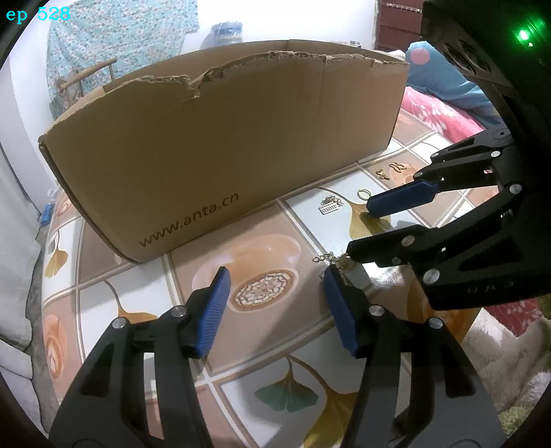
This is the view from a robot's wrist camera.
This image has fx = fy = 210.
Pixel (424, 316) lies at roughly 10 centimeters from the camera.
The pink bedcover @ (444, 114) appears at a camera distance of 29 centimeters.
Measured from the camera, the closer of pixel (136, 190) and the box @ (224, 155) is pixel (136, 190).
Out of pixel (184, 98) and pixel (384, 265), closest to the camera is pixel (184, 98).
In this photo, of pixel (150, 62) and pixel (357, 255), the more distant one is pixel (150, 62).
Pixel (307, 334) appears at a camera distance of 10 centimeters.
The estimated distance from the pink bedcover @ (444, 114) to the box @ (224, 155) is 45 centimeters.
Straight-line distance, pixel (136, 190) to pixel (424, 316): 19 centimeters.
